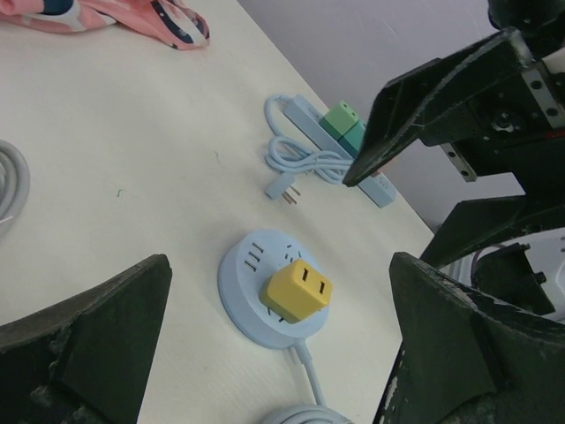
1. what's the x/y/z offset of the plug from the fingertips in millimeters? camera axes: x right, y down, z forward
10, 43, 146
2. so where's the socket relative to the camera? x, y, z please, in millimeters, axes x right, y down, z forward.
-30, 52, 323
